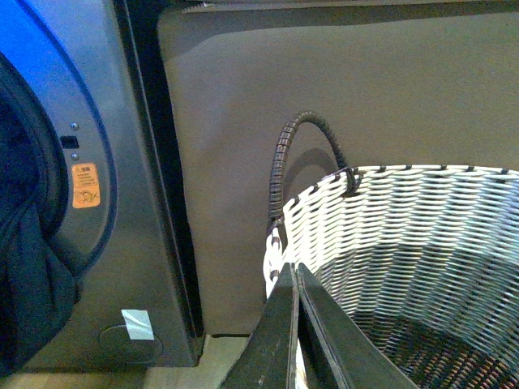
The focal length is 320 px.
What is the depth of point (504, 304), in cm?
44.7
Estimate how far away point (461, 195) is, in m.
0.416
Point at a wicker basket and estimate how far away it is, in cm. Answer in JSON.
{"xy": [405, 236], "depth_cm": 44.9}
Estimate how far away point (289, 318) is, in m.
0.072
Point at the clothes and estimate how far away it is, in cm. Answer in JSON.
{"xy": [28, 268], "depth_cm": 42.7}
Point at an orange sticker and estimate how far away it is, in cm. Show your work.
Position in the image: (85, 184)
Edges: (72, 185), (99, 185)
Apparent size = 99 − 72 = 27 px
Physical size ≈ 3.6 cm
Depth = focal length × physical size ÷ apparent size = 320 × 3.6 ÷ 27 = 42.7 cm
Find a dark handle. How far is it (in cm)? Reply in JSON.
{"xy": [278, 168], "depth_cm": 27.6}
